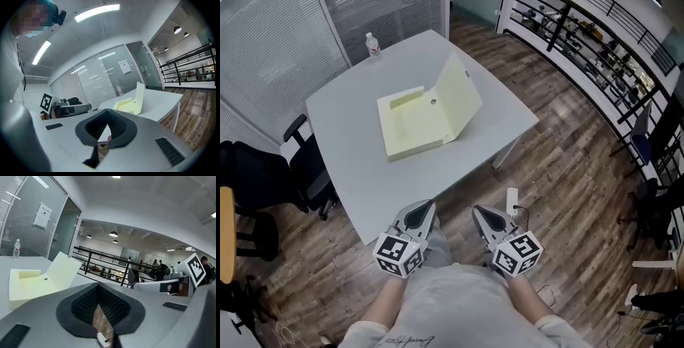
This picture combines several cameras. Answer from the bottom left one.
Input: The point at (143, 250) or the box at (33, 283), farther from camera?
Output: the point at (143, 250)
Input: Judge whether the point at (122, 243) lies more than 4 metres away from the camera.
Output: yes
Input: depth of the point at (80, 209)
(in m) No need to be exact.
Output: 1.94 metres
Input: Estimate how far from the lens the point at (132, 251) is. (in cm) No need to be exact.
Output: 589 centimetres
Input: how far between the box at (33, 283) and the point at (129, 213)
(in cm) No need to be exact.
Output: 276 centimetres
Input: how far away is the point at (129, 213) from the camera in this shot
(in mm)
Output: 2070 millimetres
